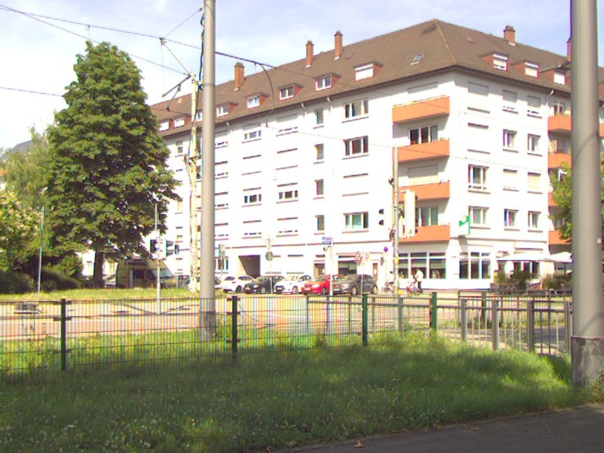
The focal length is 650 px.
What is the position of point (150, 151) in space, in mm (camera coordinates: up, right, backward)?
(4973, -10499, -44662)

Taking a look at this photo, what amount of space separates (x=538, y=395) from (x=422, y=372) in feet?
5.08

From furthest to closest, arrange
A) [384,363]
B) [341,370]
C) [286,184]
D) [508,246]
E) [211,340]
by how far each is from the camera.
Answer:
[286,184]
[508,246]
[211,340]
[384,363]
[341,370]

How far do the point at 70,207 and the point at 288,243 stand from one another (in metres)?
20.3

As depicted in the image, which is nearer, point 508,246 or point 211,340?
point 211,340

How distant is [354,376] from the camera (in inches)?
321

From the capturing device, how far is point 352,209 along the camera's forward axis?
53715 millimetres

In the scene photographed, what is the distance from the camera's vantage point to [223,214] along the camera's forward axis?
2456 inches

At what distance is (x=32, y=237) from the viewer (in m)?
39.5

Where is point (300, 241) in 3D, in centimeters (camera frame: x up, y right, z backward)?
(-126, -26, -5641)

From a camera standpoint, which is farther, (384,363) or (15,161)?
(15,161)

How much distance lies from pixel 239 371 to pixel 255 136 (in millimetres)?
52718

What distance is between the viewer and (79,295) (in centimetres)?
2997

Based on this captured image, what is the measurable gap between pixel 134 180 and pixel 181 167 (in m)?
26.3

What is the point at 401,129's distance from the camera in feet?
167

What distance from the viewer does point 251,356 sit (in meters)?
9.72

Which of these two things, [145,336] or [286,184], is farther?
[286,184]

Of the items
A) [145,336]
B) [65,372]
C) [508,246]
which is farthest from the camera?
[508,246]

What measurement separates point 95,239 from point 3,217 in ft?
32.3

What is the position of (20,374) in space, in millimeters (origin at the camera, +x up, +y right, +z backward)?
(-1821, -3613, -7933)

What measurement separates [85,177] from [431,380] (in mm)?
35401

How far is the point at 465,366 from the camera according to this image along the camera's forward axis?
364 inches

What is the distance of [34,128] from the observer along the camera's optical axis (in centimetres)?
5484
